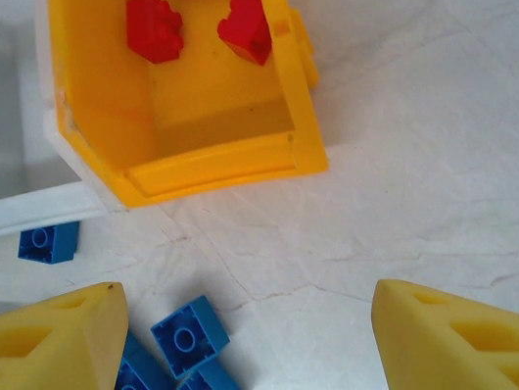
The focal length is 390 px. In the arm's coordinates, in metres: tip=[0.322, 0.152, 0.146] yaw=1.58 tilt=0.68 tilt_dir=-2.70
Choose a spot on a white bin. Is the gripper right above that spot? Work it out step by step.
White bin: pixel (2, 179)
Spot straight below the gripper: (323, 250)
Error right in the image: about -0.217 m
Error up in the image: about 0.047 m
Image right, in the arm's axes = (cos(yaw), sin(yaw)) = (cos(1.58), sin(1.58)) = (-0.009, 1.000)
Image up, in the arm's axes = (-sin(yaw), cos(yaw)) = (-1.000, -0.009)
Move = error right * image right + error up * image up = -0.217 * (-0.009, 1.000) + 0.047 * (-1.000, -0.009) = (-0.045, -0.217) m
Goal = tip + move = (0.322, 0.152) + (-0.045, -0.217) = (0.277, -0.065) m
Length of the move = sqrt((-0.045)^2 + (-0.217)^2) = 0.222 m
Lined up (within 0.02 m)? 0.222 >= 0.02, so no
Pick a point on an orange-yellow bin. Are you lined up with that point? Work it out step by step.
Orange-yellow bin: pixel (209, 120)
Spot straight below the gripper: (323, 250)
Error right in the image: about -0.068 m
Error up in the image: about 0.081 m
Image right, in the arm's axes = (cos(yaw), sin(yaw)) = (cos(1.58), sin(1.58)) = (-0.009, 1.000)
Image up, in the arm's axes = (-sin(yaw), cos(yaw)) = (-1.000, -0.009)
Move = error right * image right + error up * image up = -0.068 * (-0.009, 1.000) + 0.081 * (-1.000, -0.009) = (-0.080, -0.069) m
Goal = tip + move = (0.322, 0.152) + (-0.080, -0.069) = (0.242, 0.083) m
Length of the move = sqrt((-0.080)^2 + (-0.069)^2) = 0.106 m
Lined up (within 0.02 m)? 0.106 >= 0.02, so no
